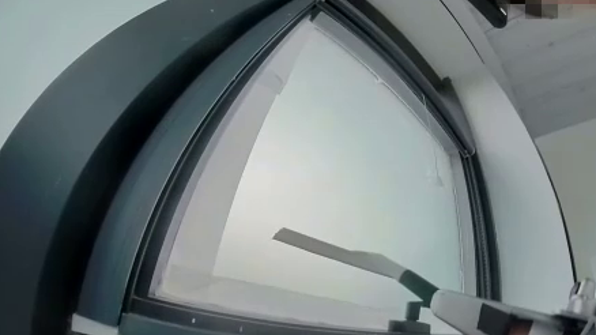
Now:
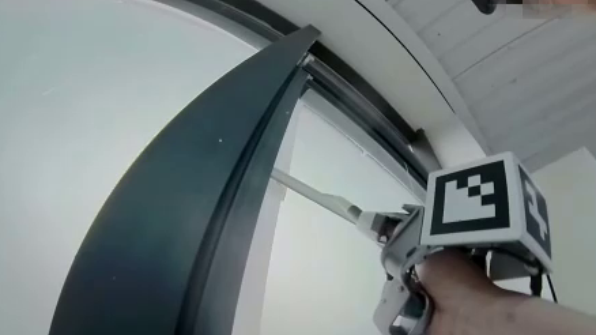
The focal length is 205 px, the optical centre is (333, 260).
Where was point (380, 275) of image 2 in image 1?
[383, 194]
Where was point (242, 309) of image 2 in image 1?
[219, 180]
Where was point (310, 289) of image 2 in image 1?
[299, 180]
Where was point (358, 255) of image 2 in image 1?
[359, 166]
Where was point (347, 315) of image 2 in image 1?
[339, 218]
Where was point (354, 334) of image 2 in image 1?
[344, 239]
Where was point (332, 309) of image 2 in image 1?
[322, 207]
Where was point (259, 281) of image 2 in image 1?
[242, 159]
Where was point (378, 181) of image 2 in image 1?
[393, 111]
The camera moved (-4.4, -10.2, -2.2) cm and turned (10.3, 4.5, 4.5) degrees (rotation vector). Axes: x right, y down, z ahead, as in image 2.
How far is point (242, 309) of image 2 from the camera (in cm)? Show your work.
In image 1: (219, 180)
Lens distortion: too large to triangulate
Depth by eye: about 23.3 cm
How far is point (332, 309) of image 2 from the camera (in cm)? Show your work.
In image 1: (322, 207)
Lens distortion: small
Without the rotation = (322, 207) rotated by (-10.3, -4.5, -4.5) degrees = (304, 246)
Disparity in y = 246 - 309 = -63 px
Pixels from centre = 246 - 260 = -14 px
Depth = (focal length * move down - pixels from centre * move ahead) / disparity = (205 * (-10.2) - (-14) * (-2.2)) / (-63) = (-2091 - 30.8) / (-63) = -2121.8 / (-63) = 33.7 cm
